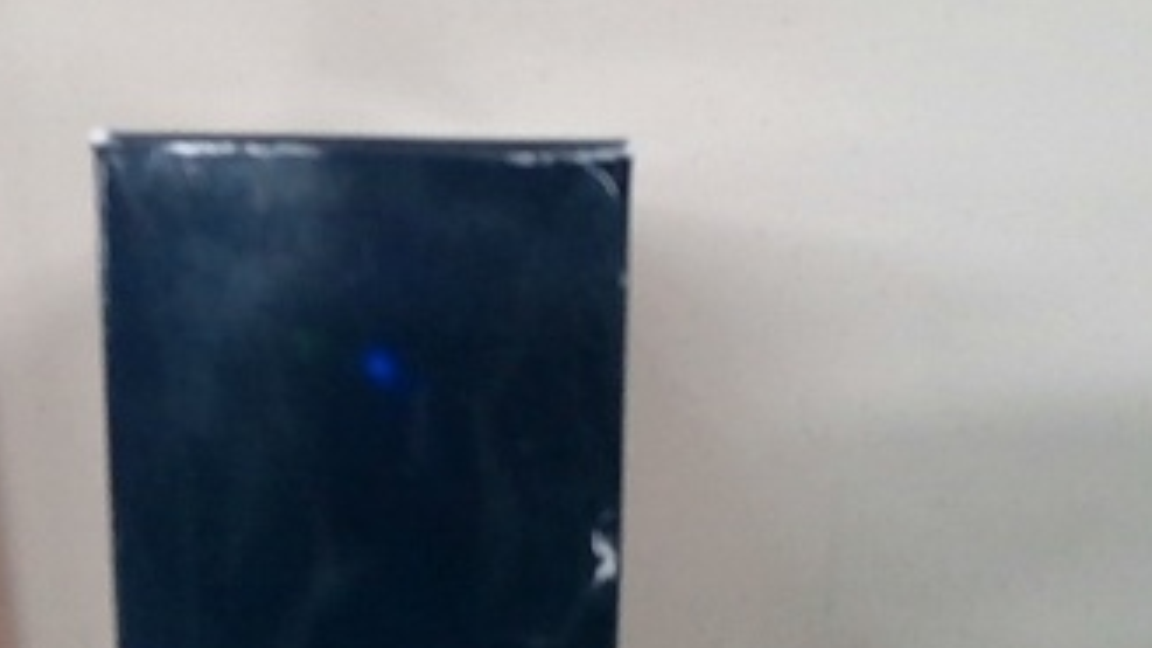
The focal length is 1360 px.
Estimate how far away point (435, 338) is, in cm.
14.6
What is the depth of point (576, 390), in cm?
14.6
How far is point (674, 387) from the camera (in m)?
0.208
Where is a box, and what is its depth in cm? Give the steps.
Position in the image: (362, 534)
Opposite edges: (117, 612), (614, 612)
Size in the image = 614 - 117 = 497 px
Actual size ≈ 5.5 cm
Depth = focal length * actual size / size in the image = 1360 * 5.5 / 497 = 15.1 cm
